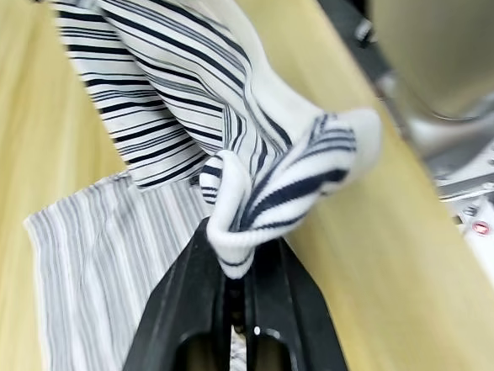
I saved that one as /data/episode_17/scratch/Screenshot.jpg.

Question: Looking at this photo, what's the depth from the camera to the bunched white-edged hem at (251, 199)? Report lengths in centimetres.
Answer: Depth: 6 cm.

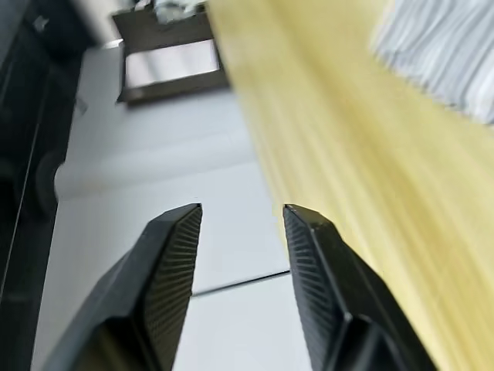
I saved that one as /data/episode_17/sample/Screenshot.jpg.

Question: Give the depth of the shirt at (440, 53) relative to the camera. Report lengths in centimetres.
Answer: 17 cm.

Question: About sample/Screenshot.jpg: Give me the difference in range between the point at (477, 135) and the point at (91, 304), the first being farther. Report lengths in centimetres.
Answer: About 11 cm.

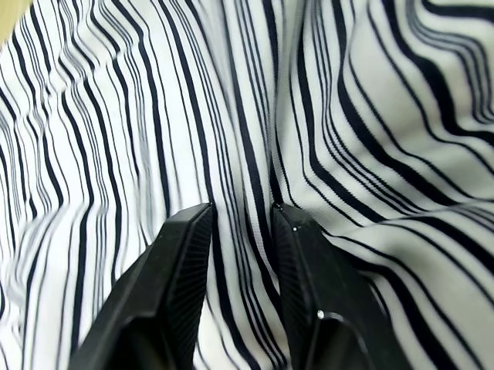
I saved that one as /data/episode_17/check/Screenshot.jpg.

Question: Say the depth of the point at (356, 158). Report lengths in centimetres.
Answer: I'd say 8 cm.

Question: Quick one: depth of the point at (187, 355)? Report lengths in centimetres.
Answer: I'd say 7 cm.

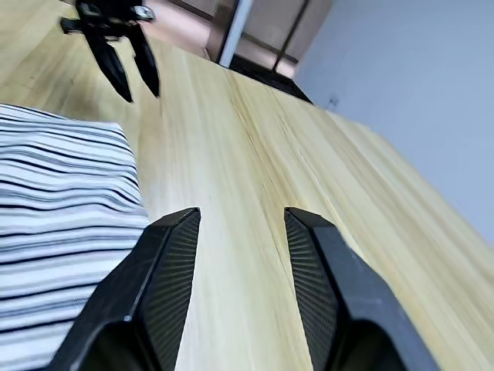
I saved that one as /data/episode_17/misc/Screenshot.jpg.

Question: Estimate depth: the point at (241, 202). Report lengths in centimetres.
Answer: It's roughly 29 cm from the lens.

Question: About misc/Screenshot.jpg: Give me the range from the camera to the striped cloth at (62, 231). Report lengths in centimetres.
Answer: 17 cm or so.

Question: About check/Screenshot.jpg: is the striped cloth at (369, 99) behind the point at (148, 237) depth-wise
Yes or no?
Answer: No

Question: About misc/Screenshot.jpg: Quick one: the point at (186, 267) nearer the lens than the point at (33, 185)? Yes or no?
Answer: Yes

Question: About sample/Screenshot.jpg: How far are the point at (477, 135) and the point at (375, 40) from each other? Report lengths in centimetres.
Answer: That's roughly 14 cm.

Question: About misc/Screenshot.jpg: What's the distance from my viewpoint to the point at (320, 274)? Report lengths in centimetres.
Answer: I'd estimate 6 cm.

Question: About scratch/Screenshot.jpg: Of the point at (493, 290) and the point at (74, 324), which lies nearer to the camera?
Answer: The point at (493, 290), by the look of it.

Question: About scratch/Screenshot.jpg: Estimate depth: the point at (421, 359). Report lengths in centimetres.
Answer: About 17 cm from the camera.

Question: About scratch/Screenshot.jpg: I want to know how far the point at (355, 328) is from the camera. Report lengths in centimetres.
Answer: It's roughly 19 cm from the lens.

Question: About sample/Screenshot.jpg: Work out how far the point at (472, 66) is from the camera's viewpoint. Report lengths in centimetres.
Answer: Around 15 cm.

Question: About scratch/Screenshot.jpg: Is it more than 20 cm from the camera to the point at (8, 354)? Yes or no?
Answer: Yes

